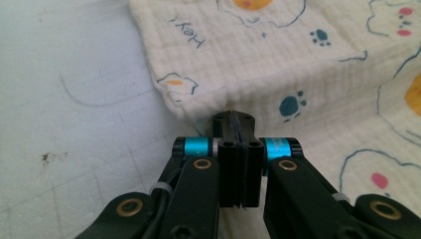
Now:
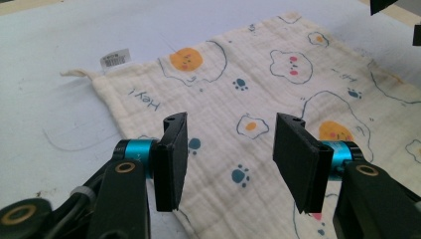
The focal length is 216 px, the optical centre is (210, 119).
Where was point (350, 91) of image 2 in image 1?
out of view
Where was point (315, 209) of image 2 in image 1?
on the gripper
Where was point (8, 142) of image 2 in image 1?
[18, 85]
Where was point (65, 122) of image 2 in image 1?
[87, 68]
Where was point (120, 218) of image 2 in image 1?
on the gripper
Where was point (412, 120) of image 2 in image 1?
out of view
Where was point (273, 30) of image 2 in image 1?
out of view
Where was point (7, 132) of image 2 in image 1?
[19, 73]
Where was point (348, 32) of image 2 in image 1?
out of view
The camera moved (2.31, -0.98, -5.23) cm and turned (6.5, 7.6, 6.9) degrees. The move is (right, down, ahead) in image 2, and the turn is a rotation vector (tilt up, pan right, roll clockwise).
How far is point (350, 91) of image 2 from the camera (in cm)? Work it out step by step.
Match in image 1: out of view, so can't triangulate
Depth by eye ≈ 23.6 cm
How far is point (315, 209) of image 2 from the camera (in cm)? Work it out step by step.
Match in image 1: it moves with the camera, so can't triangulate
Depth by eye ≈ 7.3 cm
